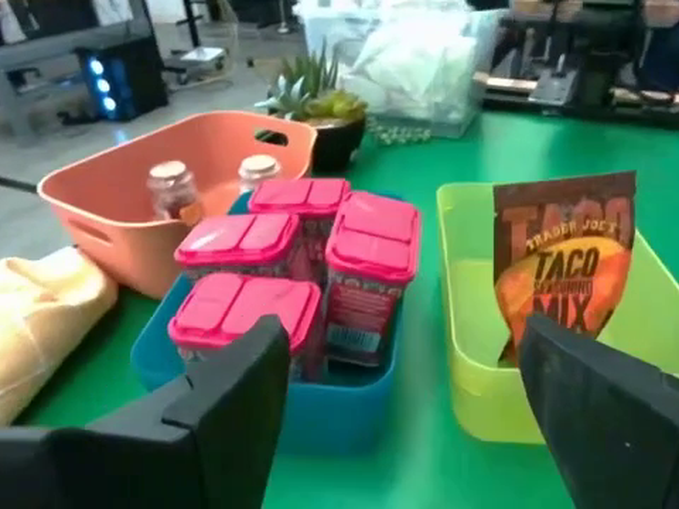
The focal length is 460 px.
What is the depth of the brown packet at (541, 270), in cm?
25.4
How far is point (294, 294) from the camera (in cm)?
22.5
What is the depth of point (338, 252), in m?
0.237
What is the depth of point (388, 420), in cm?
26.5
